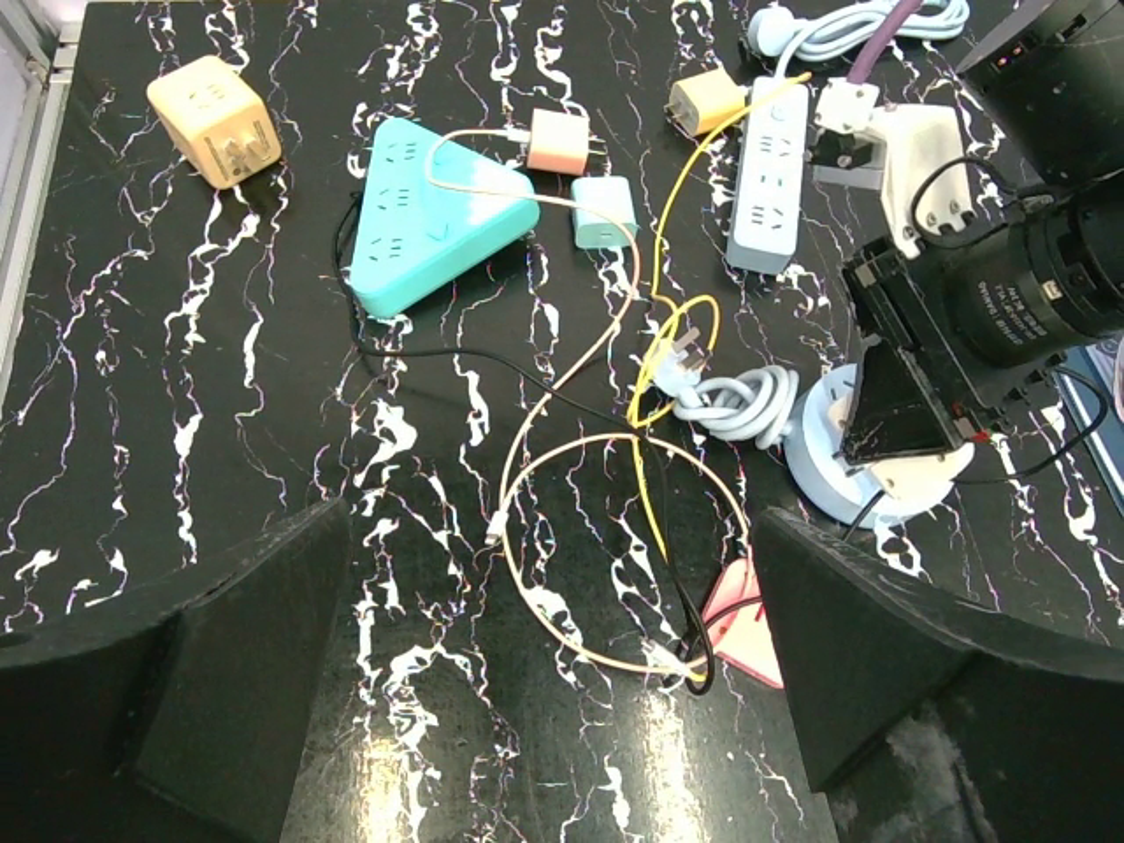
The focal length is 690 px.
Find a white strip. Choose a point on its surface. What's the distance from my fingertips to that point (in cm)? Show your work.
Where the fingertips would meet: pixel (555, 517), depth: about 14.9 cm
White strip: pixel (771, 176), depth: about 49.5 cm
Forward = object depth - fingertip depth = 49.5 - 14.9 = 34.6 cm
Right of the fingertips: about 15.2 cm
Down from the fingertips: about -20.2 cm
Total distance = sqrt(forward^2 + right^2 + down^2) = sqrt(34.6^2 + 15.2^2 + (-20.2)^2) = 42.9 cm
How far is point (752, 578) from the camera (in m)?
0.387
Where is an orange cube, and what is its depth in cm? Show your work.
Pixel: (216, 120)
Opposite edges: (174, 144), (258, 97)
Apparent span = sqrt((258 - 174)^2 + (144 - 97)^2) = 96 px
Real span: about 6.7 cm
Depth = focal length * real span / apparent span = 690 * 6.7 / 96 = 48.2 cm
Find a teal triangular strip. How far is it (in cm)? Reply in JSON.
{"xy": [431, 211], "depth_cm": 44.7}
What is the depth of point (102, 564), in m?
0.383
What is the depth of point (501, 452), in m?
0.426
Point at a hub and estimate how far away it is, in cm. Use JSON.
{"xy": [826, 461], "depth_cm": 40.2}
